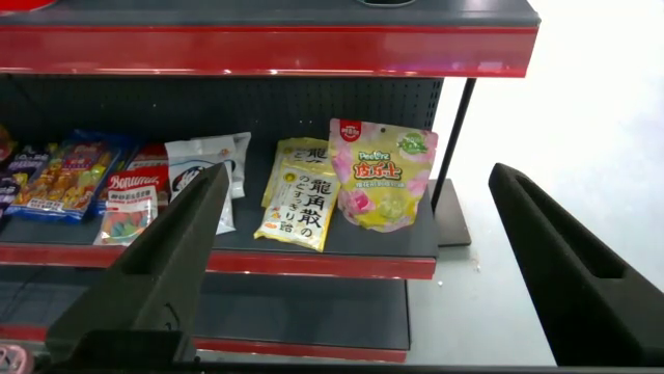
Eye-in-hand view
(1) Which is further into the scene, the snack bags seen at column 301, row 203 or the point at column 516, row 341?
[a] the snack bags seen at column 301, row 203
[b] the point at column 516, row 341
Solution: b
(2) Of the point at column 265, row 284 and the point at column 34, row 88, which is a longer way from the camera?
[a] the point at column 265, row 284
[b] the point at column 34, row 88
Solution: a
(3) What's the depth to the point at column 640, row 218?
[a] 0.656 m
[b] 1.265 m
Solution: b
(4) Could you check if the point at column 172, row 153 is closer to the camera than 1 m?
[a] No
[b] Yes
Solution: b
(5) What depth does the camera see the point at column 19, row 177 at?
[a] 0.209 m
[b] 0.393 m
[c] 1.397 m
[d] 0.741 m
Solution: d
